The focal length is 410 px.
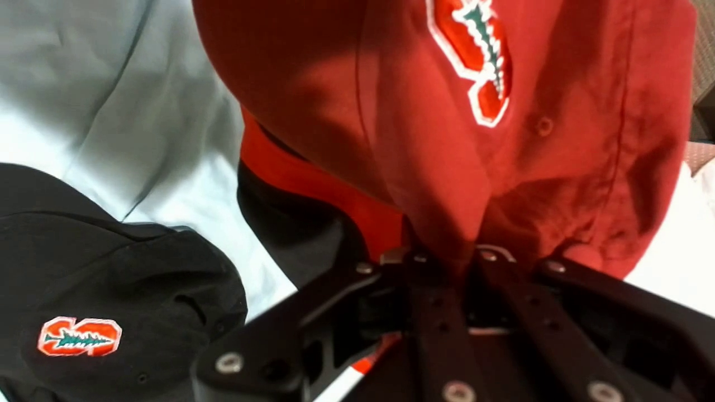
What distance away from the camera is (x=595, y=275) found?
11.7 cm

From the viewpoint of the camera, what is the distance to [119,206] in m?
0.367

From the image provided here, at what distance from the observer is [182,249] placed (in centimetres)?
38.3

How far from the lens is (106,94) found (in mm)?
344

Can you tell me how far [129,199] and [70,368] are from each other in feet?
0.509

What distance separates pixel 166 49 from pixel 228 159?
0.105 metres

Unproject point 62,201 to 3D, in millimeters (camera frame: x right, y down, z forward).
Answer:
(-253, -1, 350)

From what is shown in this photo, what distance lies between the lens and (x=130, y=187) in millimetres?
366

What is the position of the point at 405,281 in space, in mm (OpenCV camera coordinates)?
(13, 22, 113)

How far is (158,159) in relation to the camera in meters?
0.367

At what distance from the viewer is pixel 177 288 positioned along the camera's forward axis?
0.372m

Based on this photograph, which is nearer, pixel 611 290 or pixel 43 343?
pixel 611 290

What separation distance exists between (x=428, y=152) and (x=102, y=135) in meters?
0.332

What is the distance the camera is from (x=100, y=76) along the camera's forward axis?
0.339 m

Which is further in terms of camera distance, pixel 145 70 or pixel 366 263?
pixel 145 70

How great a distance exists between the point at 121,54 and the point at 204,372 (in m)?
0.342

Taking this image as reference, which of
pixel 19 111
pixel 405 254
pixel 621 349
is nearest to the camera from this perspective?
pixel 621 349

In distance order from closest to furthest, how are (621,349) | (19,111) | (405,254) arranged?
1. (621,349)
2. (405,254)
3. (19,111)

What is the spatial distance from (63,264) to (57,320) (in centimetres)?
4.8

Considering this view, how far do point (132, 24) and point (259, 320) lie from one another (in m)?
0.334

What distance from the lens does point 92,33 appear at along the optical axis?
0.329 m

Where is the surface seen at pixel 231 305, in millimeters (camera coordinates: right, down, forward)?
(-125, 101, 401)
